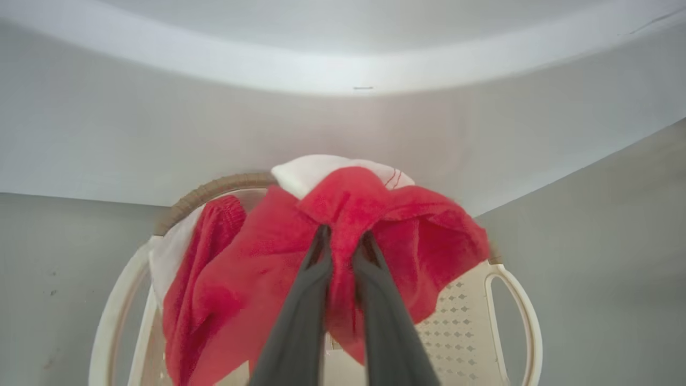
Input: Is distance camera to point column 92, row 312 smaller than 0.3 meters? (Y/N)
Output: Y
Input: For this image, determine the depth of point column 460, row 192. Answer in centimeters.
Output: Looks like 32.1 centimeters.
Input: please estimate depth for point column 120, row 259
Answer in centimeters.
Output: Roughly 21.0 centimeters.
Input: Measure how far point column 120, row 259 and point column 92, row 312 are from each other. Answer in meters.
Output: ~0.044 meters
